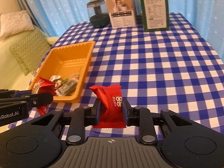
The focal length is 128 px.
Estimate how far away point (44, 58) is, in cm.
61.8
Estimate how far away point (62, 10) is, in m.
1.117
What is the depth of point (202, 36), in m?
0.750
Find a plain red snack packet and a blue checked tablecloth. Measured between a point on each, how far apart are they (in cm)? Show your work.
Plain red snack packet: at (112, 100), depth ≈ 13.8 cm
Blue checked tablecloth: at (154, 64), depth ≈ 41.6 cm
Gap across the image ≈ 15.6 cm
Depth gap = 41.6 - 13.8 = 27.8 cm
Straight-line distance = sqrt(gap across the image^2 + depth gap^2) = sqrt(15.6^2 + 27.8^2) = 31.9 cm
